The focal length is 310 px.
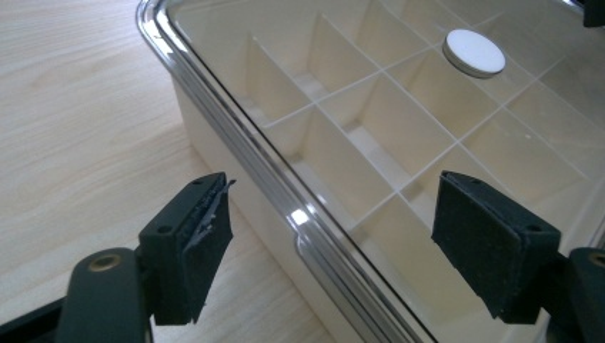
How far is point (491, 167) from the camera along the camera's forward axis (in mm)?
224

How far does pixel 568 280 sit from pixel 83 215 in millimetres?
195

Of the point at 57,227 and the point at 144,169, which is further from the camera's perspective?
the point at 144,169

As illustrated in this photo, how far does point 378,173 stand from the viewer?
0.507ft

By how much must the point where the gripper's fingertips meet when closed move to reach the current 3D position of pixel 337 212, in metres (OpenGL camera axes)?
(0.012, -0.017, -0.077)

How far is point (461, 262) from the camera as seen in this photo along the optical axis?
8.4cm

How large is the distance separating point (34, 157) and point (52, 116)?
1.16 inches

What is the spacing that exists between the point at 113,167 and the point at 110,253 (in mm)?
131

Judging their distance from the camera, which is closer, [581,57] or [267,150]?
[267,150]

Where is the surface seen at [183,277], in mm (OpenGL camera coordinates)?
(-26, -23, -66)

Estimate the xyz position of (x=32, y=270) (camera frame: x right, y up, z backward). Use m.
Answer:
(-0.127, -0.046, -0.144)

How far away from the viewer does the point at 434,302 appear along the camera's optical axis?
0.164 metres

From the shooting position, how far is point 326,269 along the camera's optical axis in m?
0.092

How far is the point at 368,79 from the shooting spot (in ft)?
0.621

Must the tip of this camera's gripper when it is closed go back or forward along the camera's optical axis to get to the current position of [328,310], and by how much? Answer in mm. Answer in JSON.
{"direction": "forward", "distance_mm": 23}

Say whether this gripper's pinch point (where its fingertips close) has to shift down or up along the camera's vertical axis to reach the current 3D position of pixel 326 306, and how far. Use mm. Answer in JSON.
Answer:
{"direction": "down", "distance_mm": 52}

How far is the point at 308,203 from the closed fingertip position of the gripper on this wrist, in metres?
0.019

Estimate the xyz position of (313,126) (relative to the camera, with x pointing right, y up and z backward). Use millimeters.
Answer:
(6, 26, -178)

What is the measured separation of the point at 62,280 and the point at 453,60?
0.226 metres

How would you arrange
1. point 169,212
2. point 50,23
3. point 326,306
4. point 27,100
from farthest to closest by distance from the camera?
1. point 50,23
2. point 27,100
3. point 326,306
4. point 169,212

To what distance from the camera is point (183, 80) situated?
0.117 m

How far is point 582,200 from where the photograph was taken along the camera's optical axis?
0.554ft

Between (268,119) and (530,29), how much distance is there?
0.238 meters

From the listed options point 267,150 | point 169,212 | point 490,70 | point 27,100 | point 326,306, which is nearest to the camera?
point 169,212

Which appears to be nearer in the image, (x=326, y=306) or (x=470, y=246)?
(x=470, y=246)

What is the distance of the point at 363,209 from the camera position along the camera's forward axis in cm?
17.8

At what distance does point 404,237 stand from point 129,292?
0.135 m
